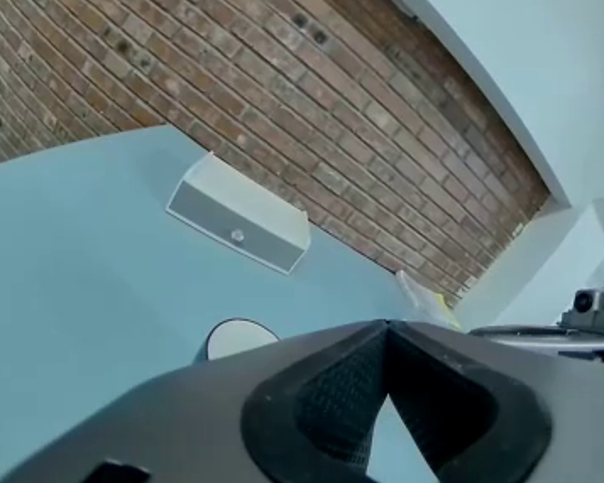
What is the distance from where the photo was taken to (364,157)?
695 millimetres

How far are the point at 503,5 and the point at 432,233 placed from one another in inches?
29.63

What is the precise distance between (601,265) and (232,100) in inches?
72.66

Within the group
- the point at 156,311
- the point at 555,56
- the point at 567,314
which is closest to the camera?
the point at 567,314

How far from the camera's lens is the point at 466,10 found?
373 mm

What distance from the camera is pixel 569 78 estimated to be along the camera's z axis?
0.397m

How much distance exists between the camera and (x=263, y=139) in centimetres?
68.3

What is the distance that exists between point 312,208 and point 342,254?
16.5 centimetres

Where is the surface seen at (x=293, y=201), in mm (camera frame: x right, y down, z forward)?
(-27, -117, 765)

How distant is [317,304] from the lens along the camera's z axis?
1.604ft

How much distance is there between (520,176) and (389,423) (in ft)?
3.001

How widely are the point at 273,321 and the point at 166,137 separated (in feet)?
1.688

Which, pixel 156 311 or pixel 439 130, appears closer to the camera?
pixel 156 311

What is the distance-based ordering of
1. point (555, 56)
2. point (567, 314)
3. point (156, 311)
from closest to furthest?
1. point (567, 314)
2. point (156, 311)
3. point (555, 56)

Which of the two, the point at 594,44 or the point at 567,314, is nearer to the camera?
the point at 567,314

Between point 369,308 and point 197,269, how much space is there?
0.388 meters

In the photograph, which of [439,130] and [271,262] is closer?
[271,262]

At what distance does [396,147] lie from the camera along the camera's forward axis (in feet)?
2.219

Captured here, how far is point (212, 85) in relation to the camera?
619 millimetres

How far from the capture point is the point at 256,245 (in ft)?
1.524

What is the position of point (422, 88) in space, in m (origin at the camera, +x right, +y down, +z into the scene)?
(0.325, -0.438, 0.587)

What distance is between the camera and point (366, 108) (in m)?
0.629

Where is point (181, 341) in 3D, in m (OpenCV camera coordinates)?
(-0.136, 0.112, 0.285)
